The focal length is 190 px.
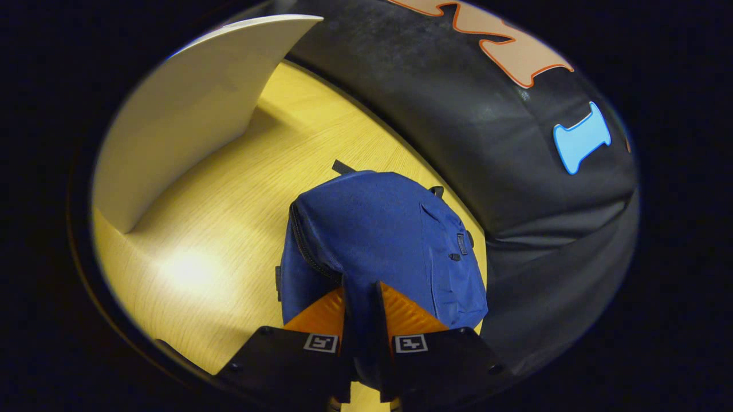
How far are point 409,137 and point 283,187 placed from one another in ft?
1.24

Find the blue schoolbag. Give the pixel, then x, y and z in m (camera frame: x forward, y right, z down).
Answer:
(395, 240), at (0.195, 0.031, 0.036)

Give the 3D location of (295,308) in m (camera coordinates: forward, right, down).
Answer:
(0.116, -0.055, 0.084)

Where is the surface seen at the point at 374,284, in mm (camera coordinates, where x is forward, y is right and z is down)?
(144, 6, 70)

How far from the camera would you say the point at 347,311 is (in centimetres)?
9.6

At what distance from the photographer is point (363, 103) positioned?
424mm

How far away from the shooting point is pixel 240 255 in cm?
12.8

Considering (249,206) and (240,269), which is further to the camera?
(249,206)

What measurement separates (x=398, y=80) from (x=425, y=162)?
10.33 inches

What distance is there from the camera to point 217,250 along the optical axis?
114 mm

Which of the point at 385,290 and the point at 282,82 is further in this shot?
the point at 282,82

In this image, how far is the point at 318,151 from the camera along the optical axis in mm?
245

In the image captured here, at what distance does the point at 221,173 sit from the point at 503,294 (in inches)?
40.12

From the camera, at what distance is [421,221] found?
0.24 m

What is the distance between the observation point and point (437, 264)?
230 millimetres

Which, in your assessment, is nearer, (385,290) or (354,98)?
(385,290)

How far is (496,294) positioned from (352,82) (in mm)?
1081

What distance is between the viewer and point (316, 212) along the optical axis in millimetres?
154
